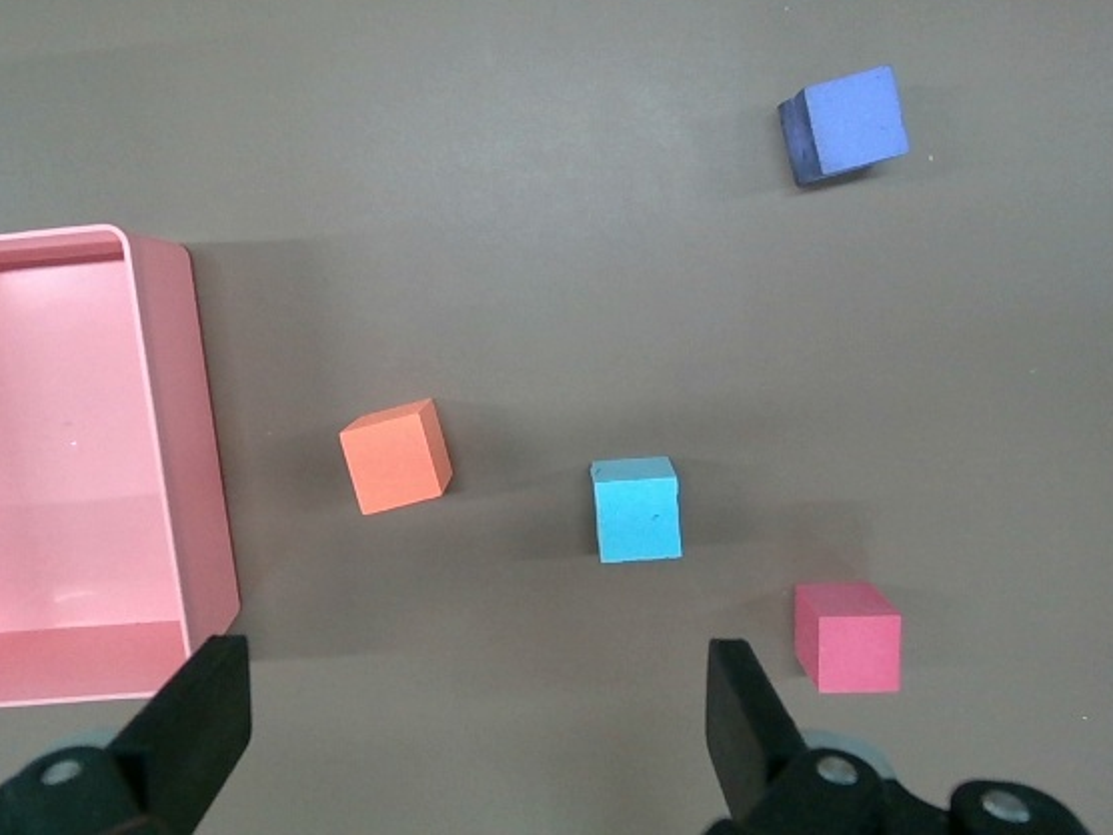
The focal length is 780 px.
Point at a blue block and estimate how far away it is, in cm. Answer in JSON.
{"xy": [841, 125], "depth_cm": 50.8}
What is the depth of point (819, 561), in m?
0.61
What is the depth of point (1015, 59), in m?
0.55
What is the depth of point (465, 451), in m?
0.60
